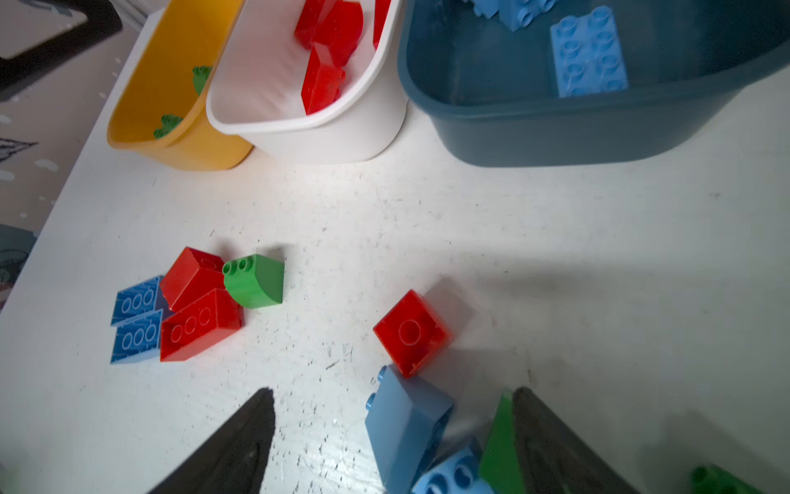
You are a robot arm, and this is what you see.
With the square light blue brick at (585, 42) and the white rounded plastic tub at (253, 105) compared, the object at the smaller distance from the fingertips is the square light blue brick.
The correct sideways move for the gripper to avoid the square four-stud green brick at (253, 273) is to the right.
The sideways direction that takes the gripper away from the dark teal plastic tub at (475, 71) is left.
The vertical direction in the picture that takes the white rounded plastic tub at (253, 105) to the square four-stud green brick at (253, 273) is down.
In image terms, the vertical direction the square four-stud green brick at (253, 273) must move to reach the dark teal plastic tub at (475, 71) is up.
